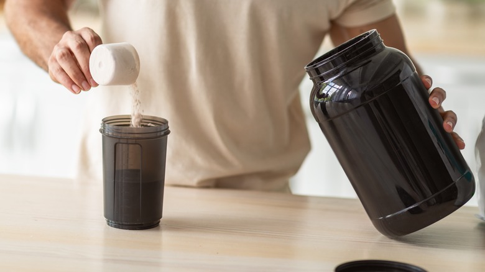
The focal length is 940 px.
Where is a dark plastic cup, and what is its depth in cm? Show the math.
Pixel: (134, 171)
Opposite edges: (129, 116), (133, 229)
Apparent span = sqrt((133 - 129)^2 + (229 - 116)^2) = 113 px
Physical span ≈ 15.8 cm
Distance from the camera = focal length * physical span / apparent span = 940 * 15.8 / 113 = 131.4 cm
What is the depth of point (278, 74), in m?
1.644
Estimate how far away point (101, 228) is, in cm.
131.2
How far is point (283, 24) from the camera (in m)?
1.613
